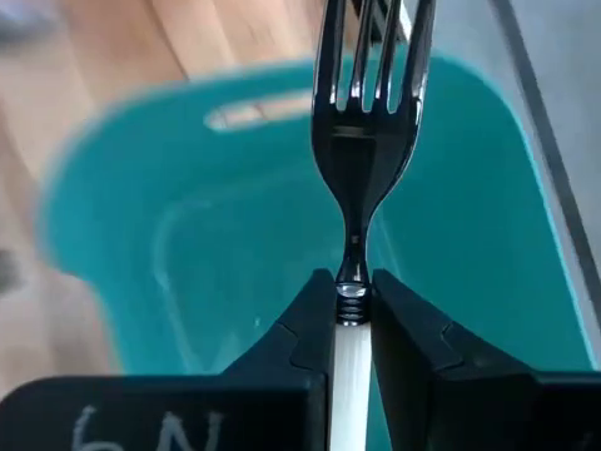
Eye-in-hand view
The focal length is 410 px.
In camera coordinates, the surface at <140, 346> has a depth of 194 millimetres.
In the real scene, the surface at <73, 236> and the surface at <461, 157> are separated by 168 millimetres, point to point.
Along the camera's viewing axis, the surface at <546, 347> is 185 millimetres out.
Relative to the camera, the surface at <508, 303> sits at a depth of 197 millimetres.
